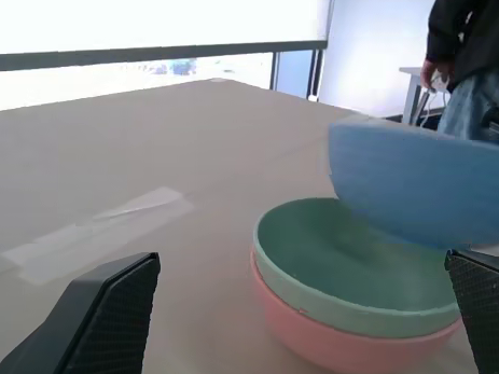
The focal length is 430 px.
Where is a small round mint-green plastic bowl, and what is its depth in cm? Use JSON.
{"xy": [359, 280], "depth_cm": 30.1}
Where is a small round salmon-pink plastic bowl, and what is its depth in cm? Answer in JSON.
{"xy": [343, 352], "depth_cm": 22.0}
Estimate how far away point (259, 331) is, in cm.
27.3
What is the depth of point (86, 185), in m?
0.441
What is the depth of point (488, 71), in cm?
97.1
